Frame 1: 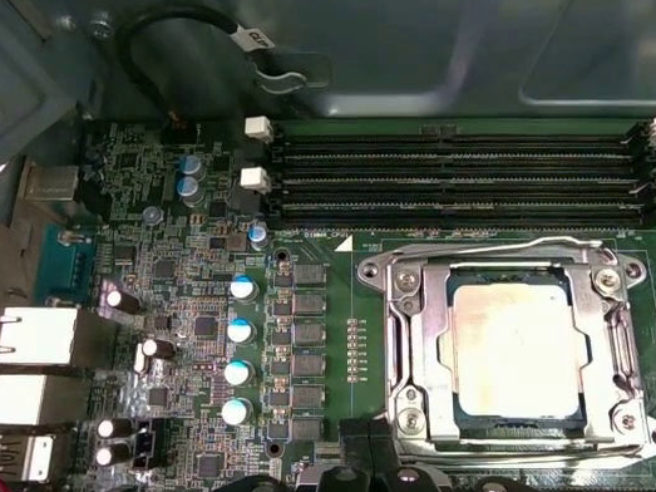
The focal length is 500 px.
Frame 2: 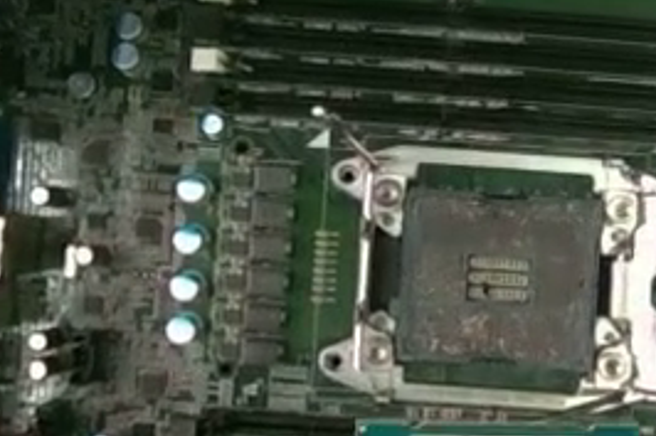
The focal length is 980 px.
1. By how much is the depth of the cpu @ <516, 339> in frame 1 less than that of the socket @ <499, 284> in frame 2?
12.7 centimetres
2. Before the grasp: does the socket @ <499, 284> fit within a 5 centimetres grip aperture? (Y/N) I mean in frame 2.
N
